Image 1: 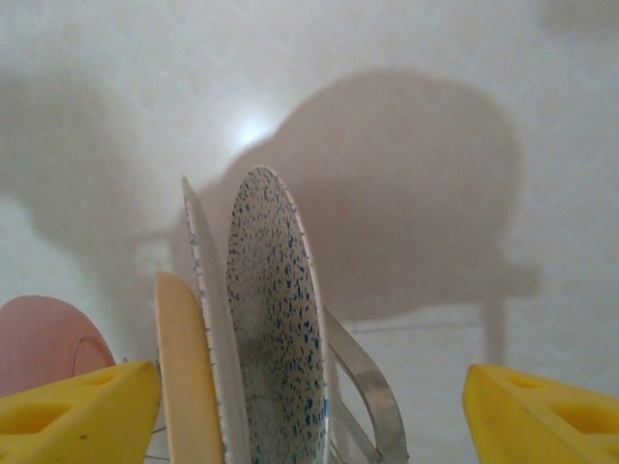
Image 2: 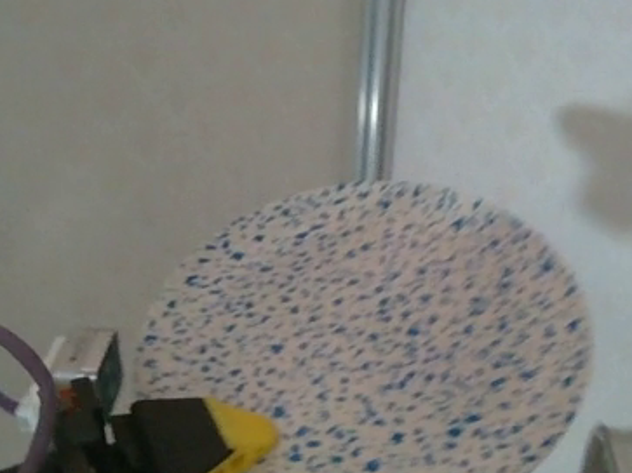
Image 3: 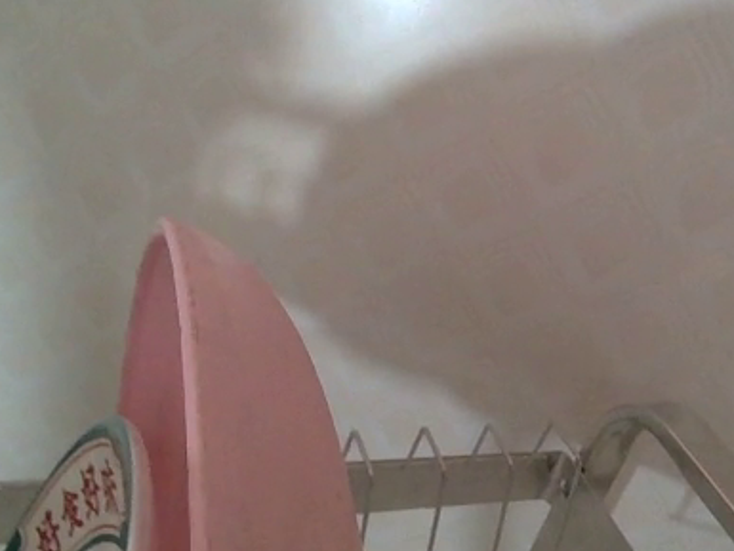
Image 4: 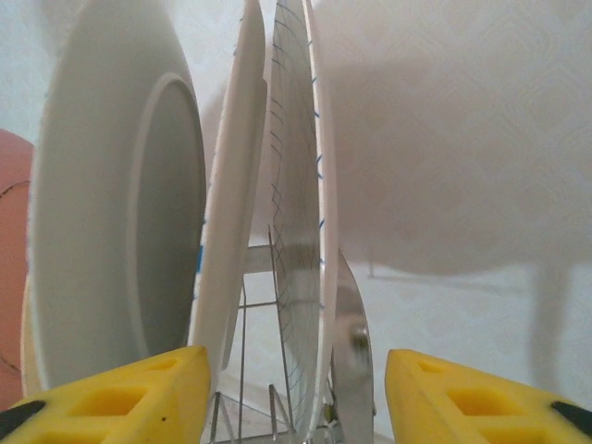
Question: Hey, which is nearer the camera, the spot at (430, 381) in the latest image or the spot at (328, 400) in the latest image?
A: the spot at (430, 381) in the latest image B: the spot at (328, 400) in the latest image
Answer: A

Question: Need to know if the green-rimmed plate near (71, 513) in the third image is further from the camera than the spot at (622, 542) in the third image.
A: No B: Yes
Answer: A

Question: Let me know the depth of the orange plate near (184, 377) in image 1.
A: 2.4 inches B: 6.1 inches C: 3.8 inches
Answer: B

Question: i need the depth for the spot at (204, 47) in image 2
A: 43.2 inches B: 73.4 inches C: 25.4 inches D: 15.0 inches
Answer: C

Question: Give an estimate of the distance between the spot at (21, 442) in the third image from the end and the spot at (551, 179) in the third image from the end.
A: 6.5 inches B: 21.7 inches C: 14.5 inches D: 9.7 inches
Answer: B

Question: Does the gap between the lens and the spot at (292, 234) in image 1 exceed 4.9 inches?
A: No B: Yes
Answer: B

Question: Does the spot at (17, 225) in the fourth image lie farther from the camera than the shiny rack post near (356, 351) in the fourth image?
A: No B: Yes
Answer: B

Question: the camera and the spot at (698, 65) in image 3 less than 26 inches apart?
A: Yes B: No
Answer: A

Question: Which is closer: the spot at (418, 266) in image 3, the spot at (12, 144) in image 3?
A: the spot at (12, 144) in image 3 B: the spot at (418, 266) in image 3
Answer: B

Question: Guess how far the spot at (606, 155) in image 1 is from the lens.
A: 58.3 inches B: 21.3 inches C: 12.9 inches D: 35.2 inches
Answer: C

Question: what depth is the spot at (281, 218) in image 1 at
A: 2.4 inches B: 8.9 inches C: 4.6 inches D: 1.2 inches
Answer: B

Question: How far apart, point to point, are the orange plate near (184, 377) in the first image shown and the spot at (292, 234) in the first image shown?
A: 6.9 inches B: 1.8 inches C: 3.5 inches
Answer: C

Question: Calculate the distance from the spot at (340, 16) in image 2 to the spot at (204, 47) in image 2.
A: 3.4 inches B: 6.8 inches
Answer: B

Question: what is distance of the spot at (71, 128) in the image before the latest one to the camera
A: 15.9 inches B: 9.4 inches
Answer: A

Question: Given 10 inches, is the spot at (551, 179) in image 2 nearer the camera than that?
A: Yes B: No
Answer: B

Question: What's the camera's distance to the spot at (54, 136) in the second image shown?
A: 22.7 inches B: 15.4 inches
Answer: A

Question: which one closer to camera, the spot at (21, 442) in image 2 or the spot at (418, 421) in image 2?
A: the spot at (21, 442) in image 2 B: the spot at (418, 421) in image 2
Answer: B

